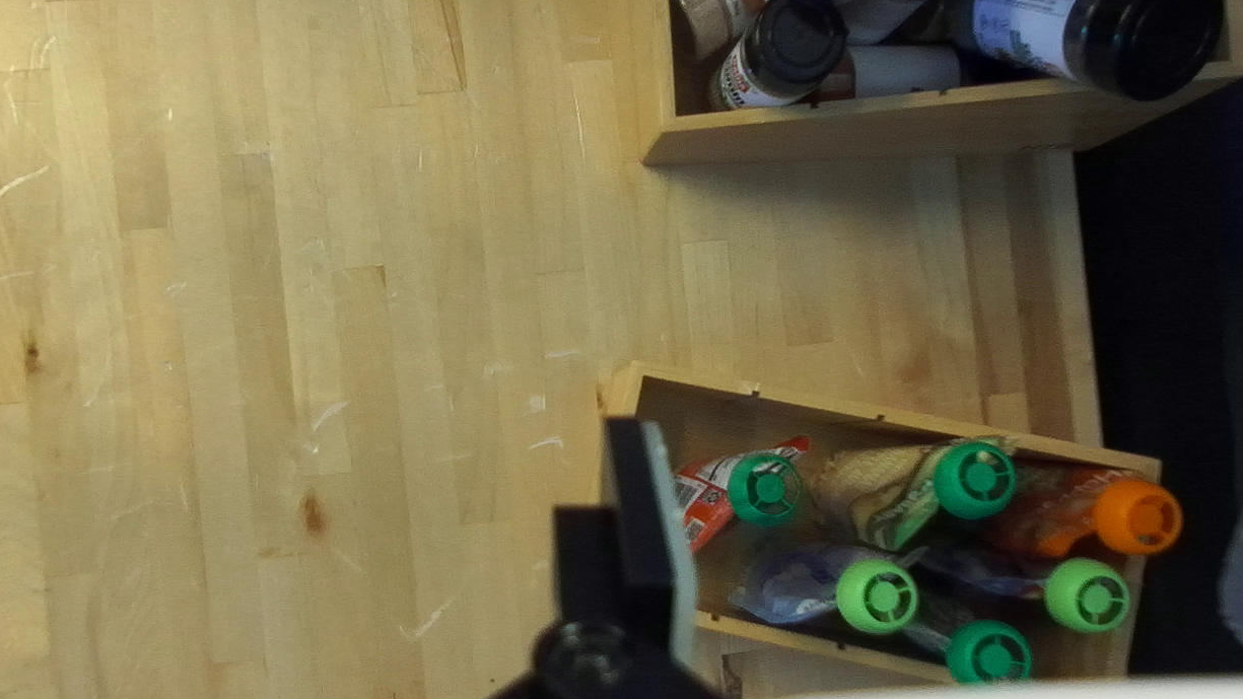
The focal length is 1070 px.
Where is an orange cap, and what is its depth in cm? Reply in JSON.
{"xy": [1137, 512], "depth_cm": 45.0}
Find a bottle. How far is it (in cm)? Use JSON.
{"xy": [1104, 21], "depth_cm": 45.4}
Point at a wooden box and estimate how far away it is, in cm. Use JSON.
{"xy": [724, 417], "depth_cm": 60.4}
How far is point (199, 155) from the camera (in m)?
0.588
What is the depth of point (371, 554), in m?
0.592
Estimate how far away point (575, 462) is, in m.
0.602
